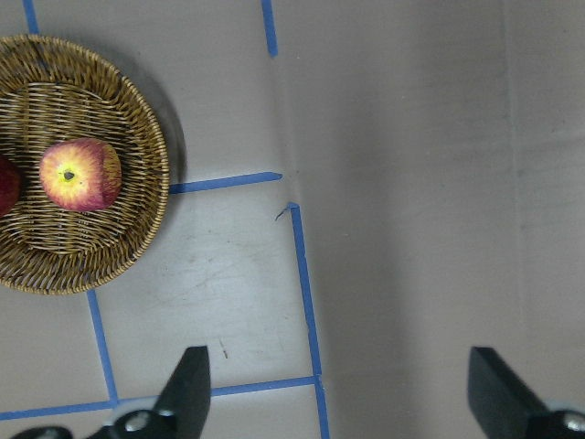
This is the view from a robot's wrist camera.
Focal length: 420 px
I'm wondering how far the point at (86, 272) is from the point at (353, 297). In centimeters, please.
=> roughly 28.2 cm
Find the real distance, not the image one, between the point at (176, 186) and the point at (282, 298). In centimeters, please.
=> roughly 16.6 cm
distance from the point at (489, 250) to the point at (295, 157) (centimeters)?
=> roughly 23.2 cm
